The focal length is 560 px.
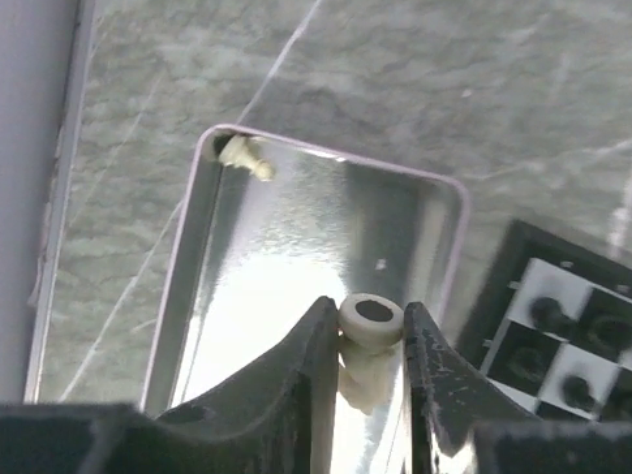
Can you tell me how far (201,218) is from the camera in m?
0.283

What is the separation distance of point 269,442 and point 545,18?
265 mm

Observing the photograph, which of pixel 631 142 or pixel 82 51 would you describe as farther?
pixel 82 51

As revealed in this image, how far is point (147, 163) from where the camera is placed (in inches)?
11.42

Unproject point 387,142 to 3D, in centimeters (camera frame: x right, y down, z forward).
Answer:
(3.7, -4.7, 28.0)

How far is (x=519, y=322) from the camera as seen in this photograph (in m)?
0.264

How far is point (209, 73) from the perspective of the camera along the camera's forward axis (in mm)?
284

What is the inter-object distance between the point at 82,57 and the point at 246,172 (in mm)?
100

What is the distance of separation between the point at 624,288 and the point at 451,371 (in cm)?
21.2

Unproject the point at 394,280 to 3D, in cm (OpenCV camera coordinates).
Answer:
(4.1, 2.2, 28.5)

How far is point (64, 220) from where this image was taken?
0.975ft

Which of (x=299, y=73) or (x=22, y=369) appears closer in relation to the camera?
(x=299, y=73)

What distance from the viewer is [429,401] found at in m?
0.082

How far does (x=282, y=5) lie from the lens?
278 millimetres

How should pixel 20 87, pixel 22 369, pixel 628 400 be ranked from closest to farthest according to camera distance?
pixel 628 400
pixel 20 87
pixel 22 369

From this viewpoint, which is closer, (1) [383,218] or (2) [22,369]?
(1) [383,218]

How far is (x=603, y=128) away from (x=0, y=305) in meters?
0.315

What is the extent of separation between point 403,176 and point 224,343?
124 millimetres

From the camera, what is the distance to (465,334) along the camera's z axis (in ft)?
0.898

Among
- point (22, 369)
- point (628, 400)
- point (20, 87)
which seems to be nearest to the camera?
point (628, 400)

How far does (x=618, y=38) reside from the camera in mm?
265

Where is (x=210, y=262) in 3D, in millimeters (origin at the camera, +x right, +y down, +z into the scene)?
(-51, 13, 290)

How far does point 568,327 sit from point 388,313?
164 millimetres
